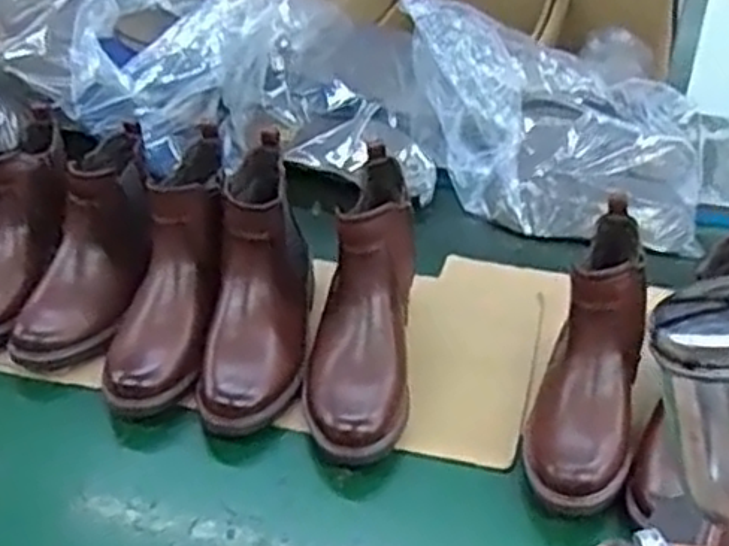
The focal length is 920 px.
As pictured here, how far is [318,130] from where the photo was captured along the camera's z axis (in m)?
1.097

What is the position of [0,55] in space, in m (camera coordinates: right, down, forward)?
(-0.445, -0.265, 1.141)

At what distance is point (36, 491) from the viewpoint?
808mm

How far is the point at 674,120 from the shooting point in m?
1.186

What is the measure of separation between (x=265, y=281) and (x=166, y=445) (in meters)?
0.174

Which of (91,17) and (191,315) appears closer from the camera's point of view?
(191,315)

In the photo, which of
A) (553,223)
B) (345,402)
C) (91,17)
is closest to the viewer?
(345,402)

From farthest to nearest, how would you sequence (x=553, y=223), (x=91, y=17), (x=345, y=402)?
(x=91, y=17) > (x=553, y=223) > (x=345, y=402)

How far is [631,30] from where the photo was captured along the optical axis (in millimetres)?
2425

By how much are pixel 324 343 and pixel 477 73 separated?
18.45 inches

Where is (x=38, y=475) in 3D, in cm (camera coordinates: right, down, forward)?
(-29.3, 18.2, 82.3)

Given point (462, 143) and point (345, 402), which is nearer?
point (345, 402)

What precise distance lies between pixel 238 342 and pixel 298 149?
0.338 meters

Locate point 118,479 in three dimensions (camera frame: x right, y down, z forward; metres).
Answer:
(-0.217, 0.183, 0.809)

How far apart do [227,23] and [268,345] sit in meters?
0.459

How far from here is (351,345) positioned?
83.2cm

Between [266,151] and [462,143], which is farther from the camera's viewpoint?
[462,143]

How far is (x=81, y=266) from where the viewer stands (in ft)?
2.955

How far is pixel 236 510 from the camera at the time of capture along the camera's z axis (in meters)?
0.773

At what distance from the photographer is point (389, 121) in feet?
3.633

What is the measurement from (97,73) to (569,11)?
1.631m

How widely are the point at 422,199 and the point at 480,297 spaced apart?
0.170 m

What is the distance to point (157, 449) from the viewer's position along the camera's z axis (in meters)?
0.827
